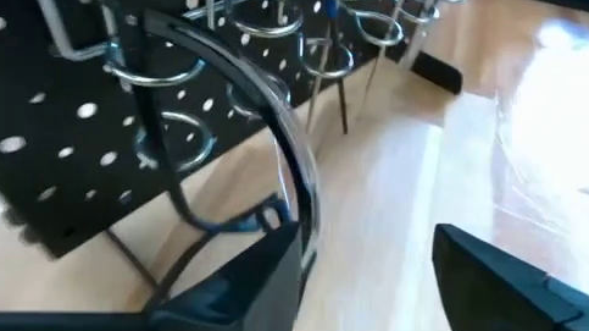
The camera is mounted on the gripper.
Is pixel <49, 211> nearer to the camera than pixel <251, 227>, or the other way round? pixel <49, 211>
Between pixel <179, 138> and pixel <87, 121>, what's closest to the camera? pixel <87, 121>
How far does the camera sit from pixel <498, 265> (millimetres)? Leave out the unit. 74
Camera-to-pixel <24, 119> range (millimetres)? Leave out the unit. 131
